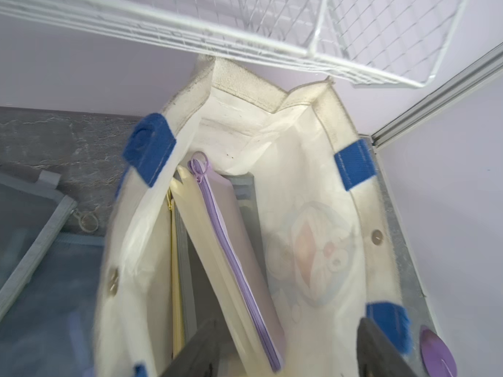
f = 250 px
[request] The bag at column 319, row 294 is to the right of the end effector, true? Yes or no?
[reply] Yes
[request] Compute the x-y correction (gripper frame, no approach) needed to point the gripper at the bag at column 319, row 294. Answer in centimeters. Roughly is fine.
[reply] Right by 4 centimeters, then down by 13 centimeters
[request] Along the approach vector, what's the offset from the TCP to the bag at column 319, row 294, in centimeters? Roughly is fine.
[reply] 13 centimeters
